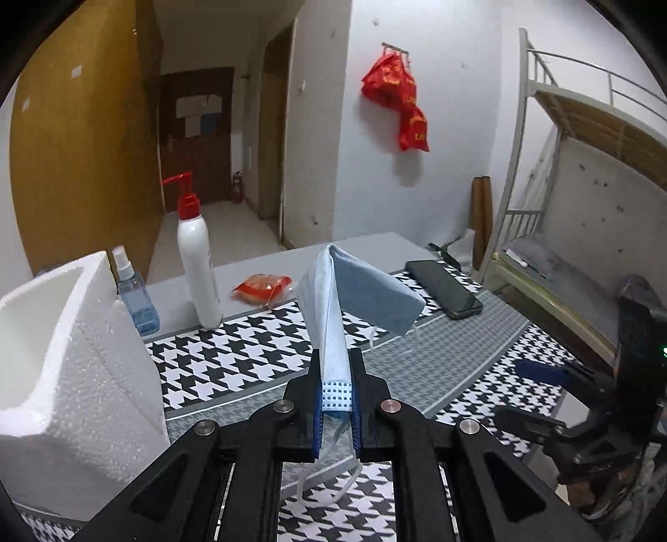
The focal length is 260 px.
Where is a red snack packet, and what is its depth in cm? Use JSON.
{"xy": [261, 285], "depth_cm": 36.6}
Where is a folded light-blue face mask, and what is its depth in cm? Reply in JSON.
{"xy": [333, 316], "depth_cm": 11.6}
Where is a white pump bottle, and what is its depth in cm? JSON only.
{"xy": [196, 258], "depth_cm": 25.8}
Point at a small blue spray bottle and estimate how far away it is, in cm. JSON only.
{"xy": [135, 300], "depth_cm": 26.3}
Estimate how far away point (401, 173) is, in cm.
144.2
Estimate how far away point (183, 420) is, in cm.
20.3
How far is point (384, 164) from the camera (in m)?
1.348
